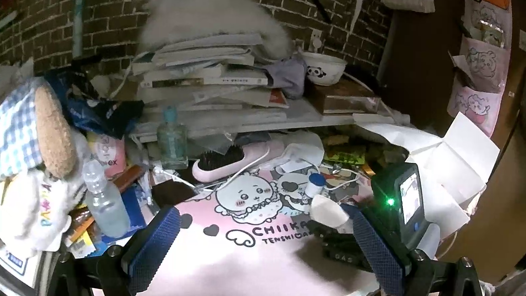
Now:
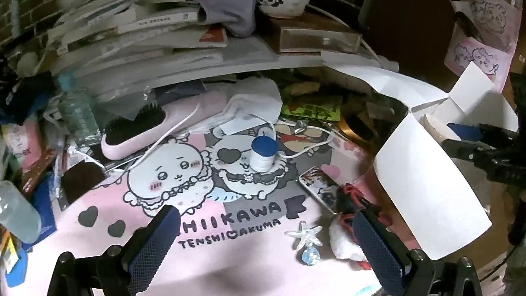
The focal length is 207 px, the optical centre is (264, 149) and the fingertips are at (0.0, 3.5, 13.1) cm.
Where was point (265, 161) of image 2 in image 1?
[317, 189]
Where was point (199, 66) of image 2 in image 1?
[270, 121]
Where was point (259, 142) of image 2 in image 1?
[314, 176]
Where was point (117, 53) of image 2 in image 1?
[206, 101]
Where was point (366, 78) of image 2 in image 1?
[383, 133]
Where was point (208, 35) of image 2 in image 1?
[274, 96]
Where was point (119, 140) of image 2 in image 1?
[211, 167]
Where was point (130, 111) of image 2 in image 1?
[217, 147]
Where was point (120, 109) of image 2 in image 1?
[207, 144]
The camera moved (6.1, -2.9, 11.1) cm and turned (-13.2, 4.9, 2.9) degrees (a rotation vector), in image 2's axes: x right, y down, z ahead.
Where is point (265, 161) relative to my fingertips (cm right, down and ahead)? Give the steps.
In image 1: (317, 189)
Lens distortion: too large to triangulate
Depth by eye ≈ 23.4 cm
Right of the camera = (x - centre x) × depth / focal length = (265 - 264) × 23.4 / 207 = 0.1 cm
Down from the camera = (y - centre y) × depth / focal length = (161 - 149) × 23.4 / 207 = 1.4 cm
From the fingertips = (right, down, depth) - fingertips = (0.1, 1.4, 23.4) - (0.0, 3.5, 13.1) = (0.1, -2.1, 10.3) cm
Would the fingertips close on that exact spot? no
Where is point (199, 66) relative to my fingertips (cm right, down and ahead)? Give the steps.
In image 1: (270, 121)
Lens distortion: too large to triangulate
Depth by eye ≈ 24.8 cm
Right of the camera ≈ -8.6 cm
Down from the camera ≈ -10.9 cm
From the fingertips = (right, down, depth) - fingertips = (-8.6, -10.9, 24.8) - (0.0, 3.5, 13.1) = (-8.6, -14.4, 11.7) cm
Would the fingertips close on that exact spot? no
